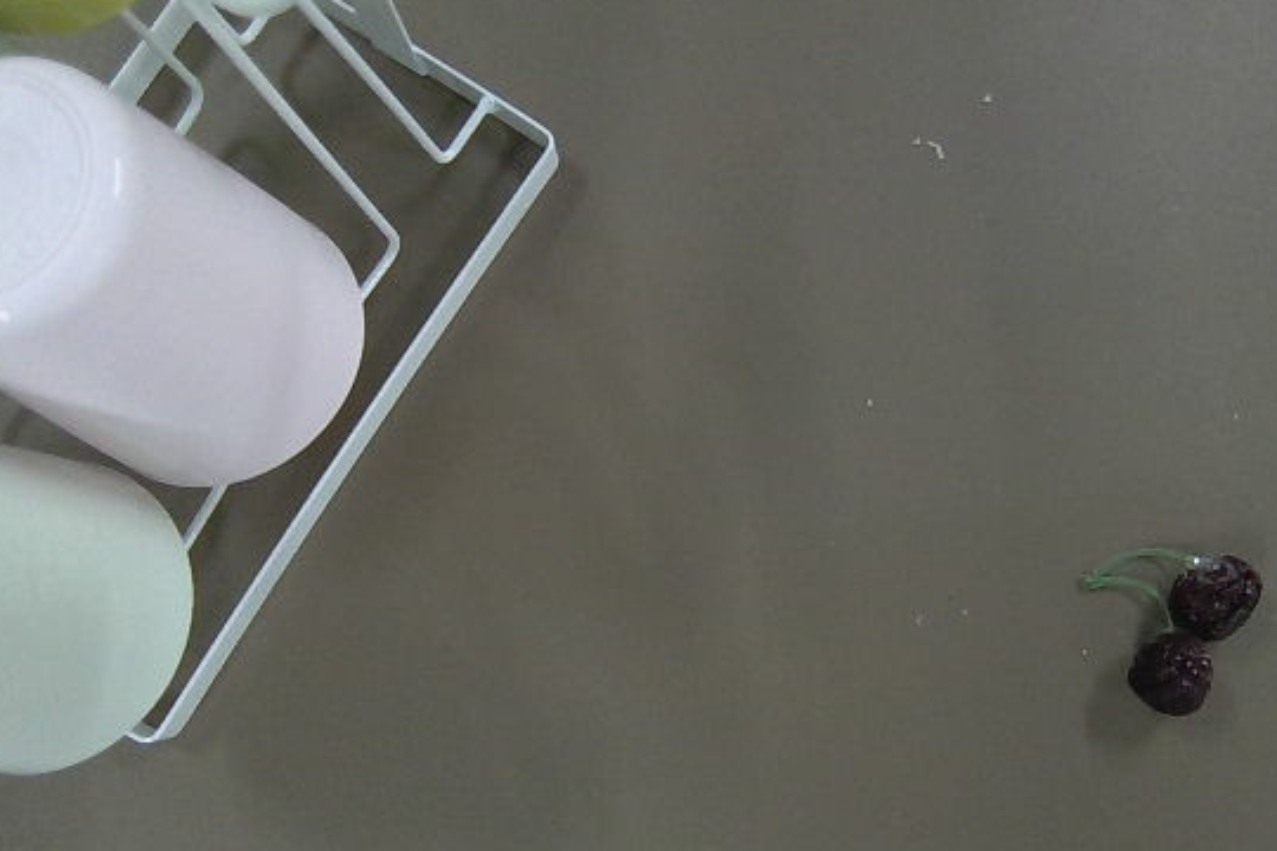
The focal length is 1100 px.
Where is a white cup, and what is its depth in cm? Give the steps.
Location: (169, 313)
Endpoints: (42, 415), (212, 158)
Apparent span = √((212 - 42)² + (415 - 158)²) = 308 px
Actual span ≈ 6.3 cm
Distance = focal length · actual span / apparent span = 1100 · 6.3 / 308 = 22.5 cm
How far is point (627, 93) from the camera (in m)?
0.374
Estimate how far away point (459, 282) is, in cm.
35.5
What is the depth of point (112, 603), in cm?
24.1
